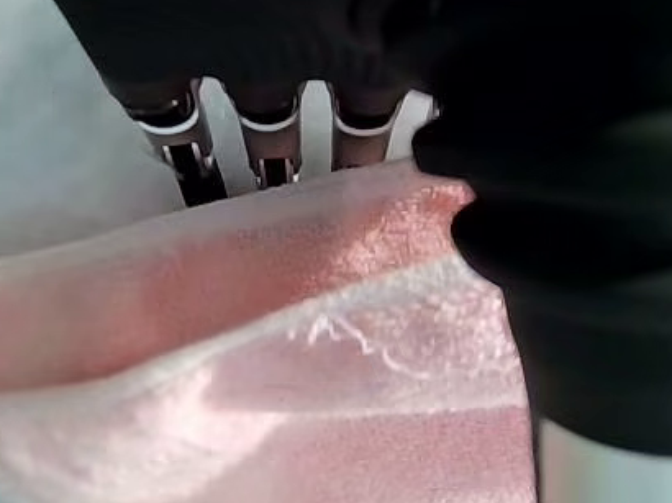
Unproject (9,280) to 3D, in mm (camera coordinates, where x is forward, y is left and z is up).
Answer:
(200, 128, -12)

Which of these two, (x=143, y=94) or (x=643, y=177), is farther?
(x=143, y=94)

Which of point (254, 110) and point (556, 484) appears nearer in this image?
point (556, 484)

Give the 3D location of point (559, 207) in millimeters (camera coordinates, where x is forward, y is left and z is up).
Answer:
(58, -25, 5)

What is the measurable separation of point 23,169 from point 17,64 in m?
0.039

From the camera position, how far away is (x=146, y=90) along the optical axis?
0.375ft

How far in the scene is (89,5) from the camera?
8.4cm

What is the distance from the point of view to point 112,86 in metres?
0.110

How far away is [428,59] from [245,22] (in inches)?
1.18

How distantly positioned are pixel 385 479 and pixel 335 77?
16.8 centimetres

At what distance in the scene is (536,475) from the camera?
87 millimetres

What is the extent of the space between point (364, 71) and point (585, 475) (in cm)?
7.1

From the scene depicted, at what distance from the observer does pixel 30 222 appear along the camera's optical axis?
0.692 feet

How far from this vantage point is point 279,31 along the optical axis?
0.081 m

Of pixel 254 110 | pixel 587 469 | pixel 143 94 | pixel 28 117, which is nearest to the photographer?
pixel 587 469

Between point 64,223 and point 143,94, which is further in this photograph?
point 64,223

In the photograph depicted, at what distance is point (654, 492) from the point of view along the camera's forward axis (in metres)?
0.066

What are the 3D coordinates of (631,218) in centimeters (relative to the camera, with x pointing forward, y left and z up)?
(5.3, -3.0, 0.3)

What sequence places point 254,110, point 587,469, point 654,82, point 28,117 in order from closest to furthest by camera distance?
point 654,82 → point 587,469 → point 254,110 → point 28,117

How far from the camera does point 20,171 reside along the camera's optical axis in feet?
0.658

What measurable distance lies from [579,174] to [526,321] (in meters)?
0.024

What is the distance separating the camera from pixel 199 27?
0.277 feet
